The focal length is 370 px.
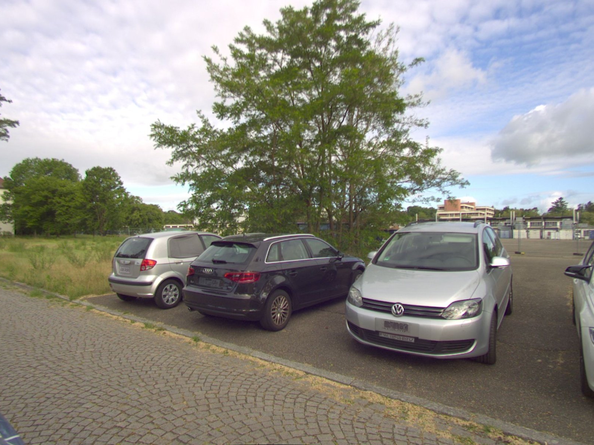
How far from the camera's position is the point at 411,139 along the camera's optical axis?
1681 centimetres

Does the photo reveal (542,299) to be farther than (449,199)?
No

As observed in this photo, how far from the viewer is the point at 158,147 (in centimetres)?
1172

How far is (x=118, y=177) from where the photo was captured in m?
57.6

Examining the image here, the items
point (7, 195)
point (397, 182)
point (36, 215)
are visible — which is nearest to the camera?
point (397, 182)

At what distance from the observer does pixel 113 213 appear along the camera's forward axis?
177ft

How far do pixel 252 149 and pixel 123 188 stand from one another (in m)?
54.8

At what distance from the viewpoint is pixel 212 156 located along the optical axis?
11.7 meters

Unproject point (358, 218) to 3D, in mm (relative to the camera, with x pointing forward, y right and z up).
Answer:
(17594, 2879, 156)

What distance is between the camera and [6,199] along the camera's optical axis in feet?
244

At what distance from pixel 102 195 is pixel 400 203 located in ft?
169

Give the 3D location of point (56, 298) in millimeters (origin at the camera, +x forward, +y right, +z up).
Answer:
(8647, -5821, -1792)

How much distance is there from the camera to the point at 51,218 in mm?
65282

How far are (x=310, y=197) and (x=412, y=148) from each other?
5.98m

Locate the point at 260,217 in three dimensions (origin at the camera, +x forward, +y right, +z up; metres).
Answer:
(10.49, -1.06, 0.14)

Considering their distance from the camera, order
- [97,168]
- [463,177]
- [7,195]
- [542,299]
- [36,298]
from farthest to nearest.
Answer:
[7,195], [97,168], [463,177], [36,298], [542,299]

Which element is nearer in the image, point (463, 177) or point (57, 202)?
point (463, 177)

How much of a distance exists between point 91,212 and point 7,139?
15.0 m

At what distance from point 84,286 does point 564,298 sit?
10615 millimetres

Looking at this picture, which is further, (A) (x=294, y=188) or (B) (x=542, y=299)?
(A) (x=294, y=188)

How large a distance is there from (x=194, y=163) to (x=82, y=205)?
49.8 metres

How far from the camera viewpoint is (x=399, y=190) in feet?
40.8

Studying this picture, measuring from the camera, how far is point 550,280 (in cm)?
975
